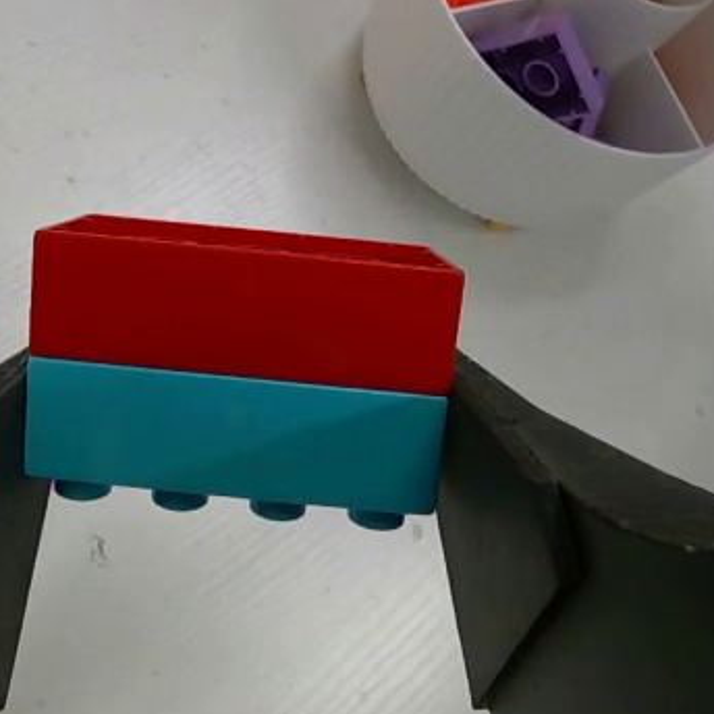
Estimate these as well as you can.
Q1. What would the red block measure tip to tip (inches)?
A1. 2.5

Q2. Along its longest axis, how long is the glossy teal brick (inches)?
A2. 2.5

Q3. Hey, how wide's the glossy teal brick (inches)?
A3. 0.7

